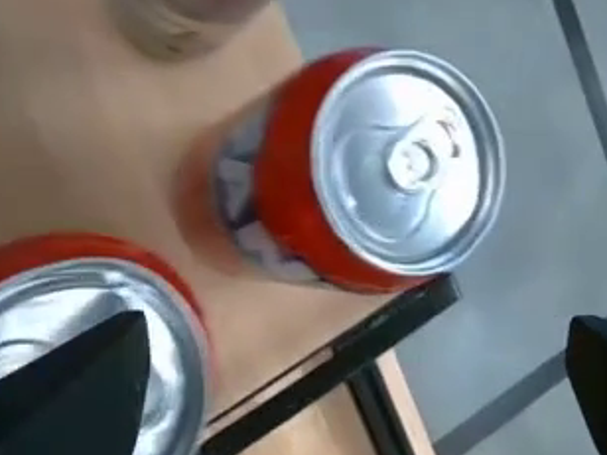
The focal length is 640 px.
what depth is point (548,42) at
(Unit: millimeters) No need to be exact. Say it as you would aloud.

one thousand seven hundred five millimetres

Point (131,351) to point (14,215), how far (millimeters)? No need to be exact. Say it as you would aloud.

one hundred fifty-five millimetres

need distance point (562,192) to point (294,12)
(Unit: millimeters) No need to be exact. Say it as you would aloud.

eight hundred seventy-nine millimetres

Of the two, point (294,12) and point (14,215), which one is farther back?

point (294,12)

